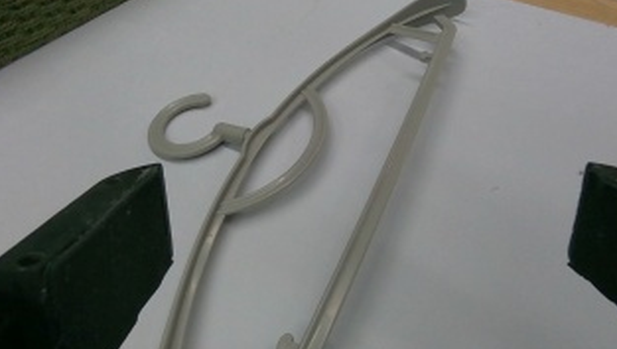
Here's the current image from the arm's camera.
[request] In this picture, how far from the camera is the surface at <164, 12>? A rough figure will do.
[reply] Estimated at 43 cm.
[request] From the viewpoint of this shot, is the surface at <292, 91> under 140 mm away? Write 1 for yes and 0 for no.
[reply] 0
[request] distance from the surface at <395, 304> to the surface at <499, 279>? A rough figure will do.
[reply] Approximately 6 cm.
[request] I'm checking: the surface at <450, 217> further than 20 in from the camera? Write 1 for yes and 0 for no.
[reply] 0
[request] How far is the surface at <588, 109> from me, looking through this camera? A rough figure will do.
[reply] Looks like 29 cm.
